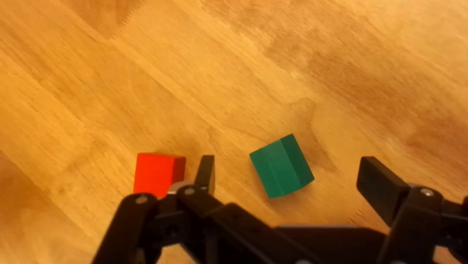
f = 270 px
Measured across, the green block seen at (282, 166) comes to 1.5 inches.
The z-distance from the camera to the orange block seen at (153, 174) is 8.5 inches.
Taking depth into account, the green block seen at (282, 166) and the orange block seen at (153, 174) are 4.1 inches apart.
